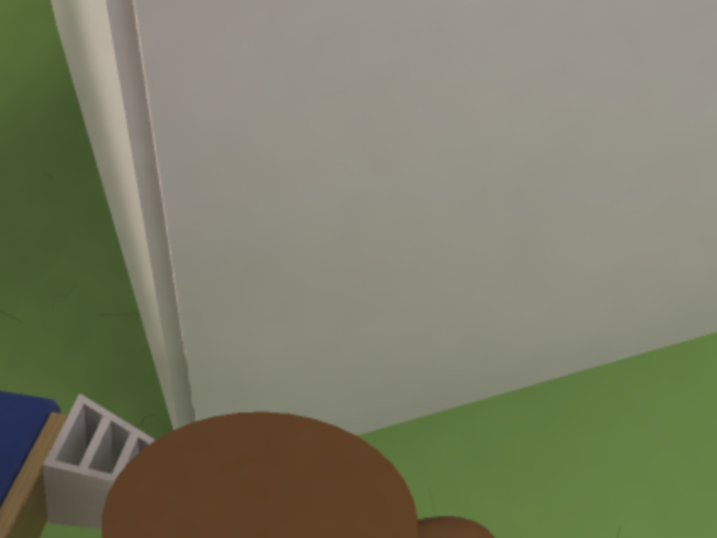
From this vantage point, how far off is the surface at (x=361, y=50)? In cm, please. About 35.7 centimeters.
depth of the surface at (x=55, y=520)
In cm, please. About 40.8 centimeters.
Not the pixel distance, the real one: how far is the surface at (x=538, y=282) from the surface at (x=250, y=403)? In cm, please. About 11.5 centimeters.
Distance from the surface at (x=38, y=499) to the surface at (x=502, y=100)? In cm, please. About 17.6 centimeters.
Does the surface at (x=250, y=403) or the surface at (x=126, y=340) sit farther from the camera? The surface at (x=126, y=340).
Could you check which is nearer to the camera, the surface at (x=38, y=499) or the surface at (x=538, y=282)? The surface at (x=38, y=499).
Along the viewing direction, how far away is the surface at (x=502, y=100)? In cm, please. About 39.6 centimeters.
